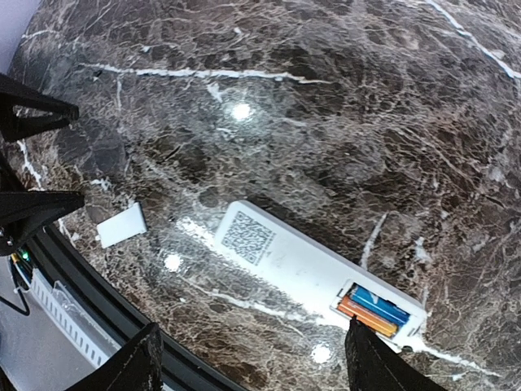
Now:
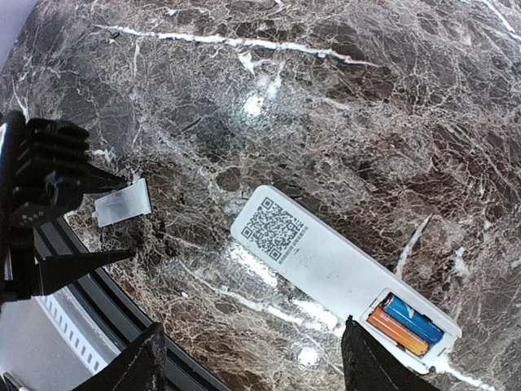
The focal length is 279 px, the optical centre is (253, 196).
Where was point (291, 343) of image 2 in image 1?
[278, 334]
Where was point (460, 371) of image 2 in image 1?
[437, 350]
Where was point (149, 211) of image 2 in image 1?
[145, 230]
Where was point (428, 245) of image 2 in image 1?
[388, 238]
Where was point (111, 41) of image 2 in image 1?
[95, 78]
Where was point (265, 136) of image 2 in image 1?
[236, 157]
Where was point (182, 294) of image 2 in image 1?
[181, 299]
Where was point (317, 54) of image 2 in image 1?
[274, 78]
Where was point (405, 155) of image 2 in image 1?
[359, 160]
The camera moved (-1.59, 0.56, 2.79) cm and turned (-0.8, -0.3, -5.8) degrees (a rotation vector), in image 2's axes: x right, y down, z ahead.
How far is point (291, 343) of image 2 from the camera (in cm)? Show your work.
Same point in image 1: (278, 334)
Lens distortion: too large to triangulate
Estimated depth ≈ 16.4 cm
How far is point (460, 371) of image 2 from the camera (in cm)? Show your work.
Same point in image 1: (437, 350)
Lens distortion: too large to triangulate
Estimated depth ≈ 12.7 cm
